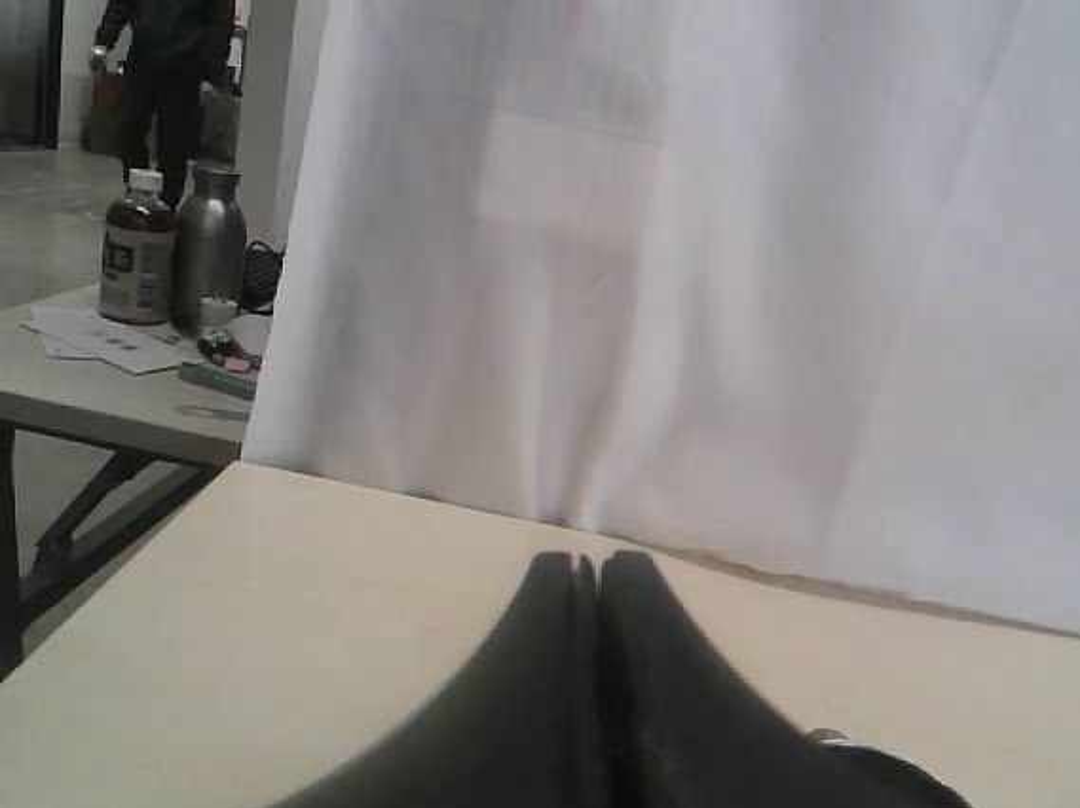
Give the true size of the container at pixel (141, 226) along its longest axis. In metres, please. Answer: Approx. 0.157 metres.
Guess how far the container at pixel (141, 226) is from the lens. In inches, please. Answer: Approx. 37.4 inches.
